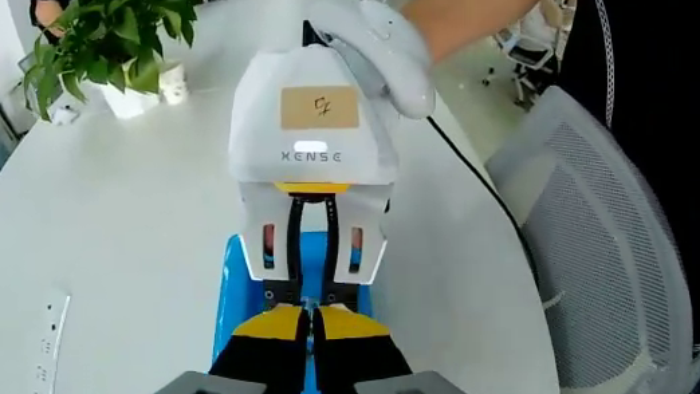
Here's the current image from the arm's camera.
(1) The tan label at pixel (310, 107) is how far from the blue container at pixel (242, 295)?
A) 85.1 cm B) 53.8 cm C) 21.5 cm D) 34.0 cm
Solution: C
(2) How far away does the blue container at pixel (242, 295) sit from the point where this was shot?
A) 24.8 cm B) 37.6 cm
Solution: A
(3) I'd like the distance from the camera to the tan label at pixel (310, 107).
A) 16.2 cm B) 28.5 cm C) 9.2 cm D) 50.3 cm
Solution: C
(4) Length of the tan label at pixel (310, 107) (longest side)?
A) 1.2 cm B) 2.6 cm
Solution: B
